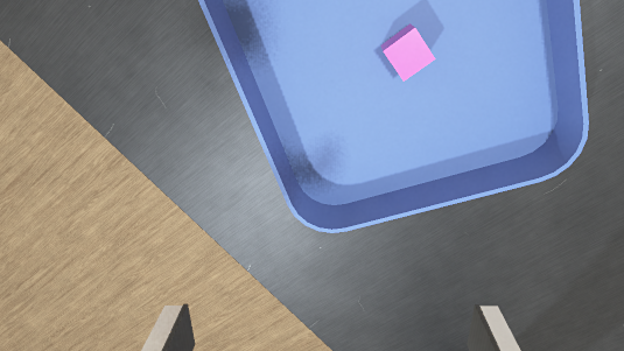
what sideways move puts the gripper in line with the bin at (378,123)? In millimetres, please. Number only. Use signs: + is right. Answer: 50
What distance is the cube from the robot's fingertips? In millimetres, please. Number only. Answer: 283
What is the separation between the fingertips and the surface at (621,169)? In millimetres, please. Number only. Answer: 442
